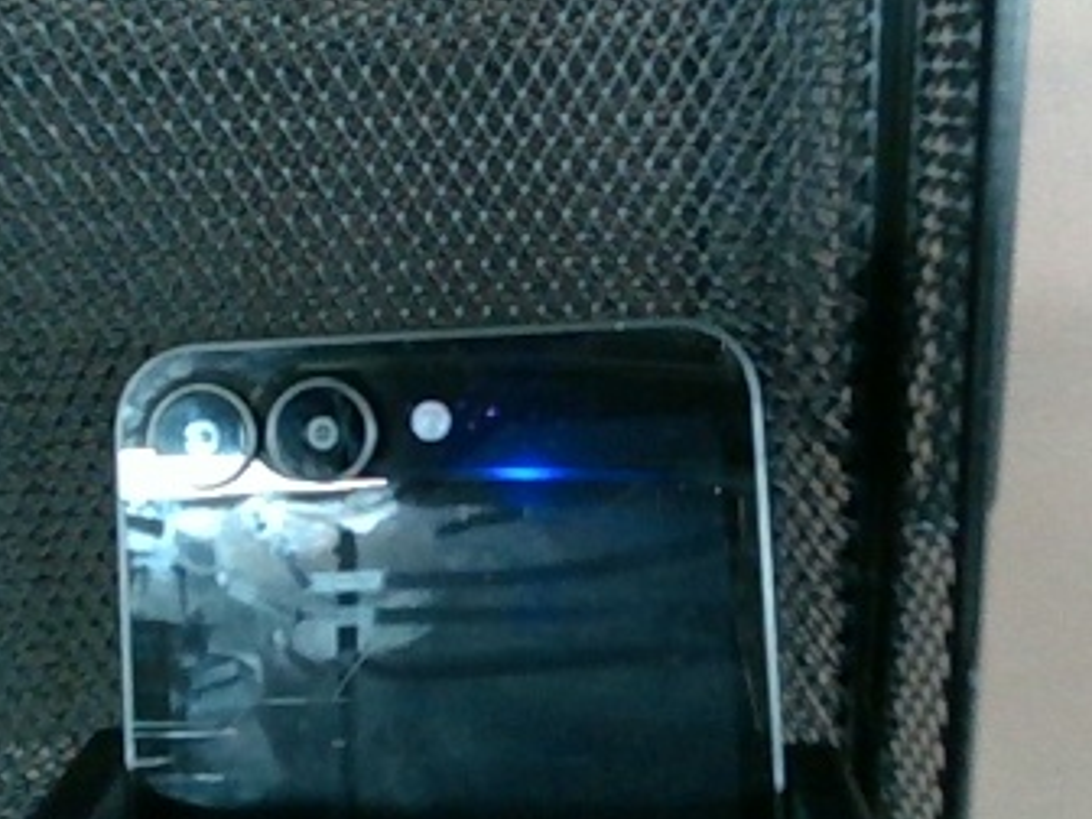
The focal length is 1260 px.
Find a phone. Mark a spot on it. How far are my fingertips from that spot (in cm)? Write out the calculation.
Where the fingertips would meet: pixel (477, 787), depth ~ 16.4 cm
Phone: pixel (446, 593), depth ~ 14.2 cm
Ahead = object depth - fingertip depth = 14.2 - 16.4 = -2.2 cm
Right of the fingertips ~ -0.2 cm
Down from the fingertips ~ -3.0 cm
Straight-line distance = sqrt(ahead**2 + right**2 + down**2) = sqrt((-2.2)**2 + (-0.2)**2 + (-3.0)**2) = 3.7 cm
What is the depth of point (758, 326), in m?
0.29
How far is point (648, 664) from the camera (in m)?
0.14
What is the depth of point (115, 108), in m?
0.27
